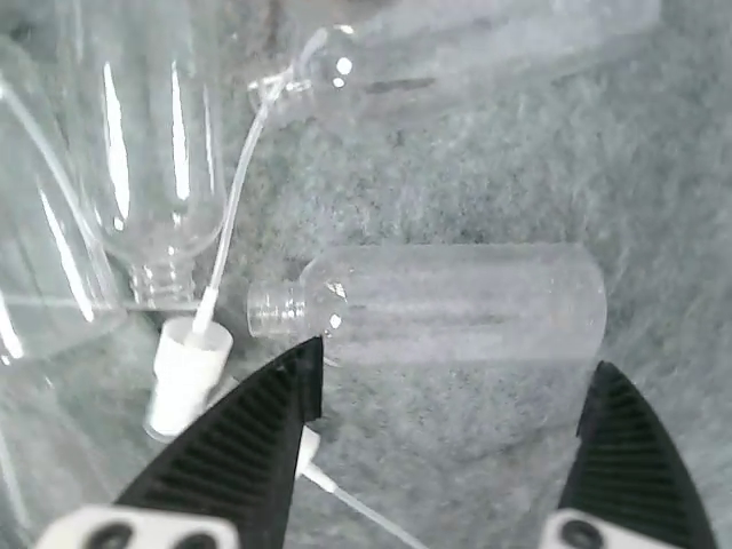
<question>Estimate the bottle at (511, 302)'s real width, not how big it looks in the image.
[A] 4.6 cm [B] 2.2 cm</question>
<answer>A</answer>
<question>Guess the length of the bottle at (511, 302).
[A] 8.8 cm [B] 13.6 cm</question>
<answer>B</answer>
